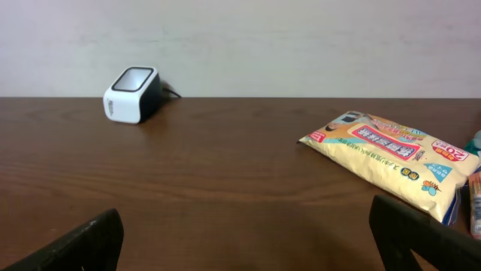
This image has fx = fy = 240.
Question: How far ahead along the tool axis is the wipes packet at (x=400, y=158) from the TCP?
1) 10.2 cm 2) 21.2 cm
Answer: 2) 21.2 cm

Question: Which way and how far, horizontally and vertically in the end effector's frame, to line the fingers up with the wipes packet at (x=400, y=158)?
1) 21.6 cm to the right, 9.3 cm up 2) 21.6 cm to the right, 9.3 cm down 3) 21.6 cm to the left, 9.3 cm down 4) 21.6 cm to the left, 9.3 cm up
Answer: 2) 21.6 cm to the right, 9.3 cm down

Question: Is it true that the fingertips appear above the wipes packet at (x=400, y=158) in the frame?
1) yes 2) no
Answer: 2) no

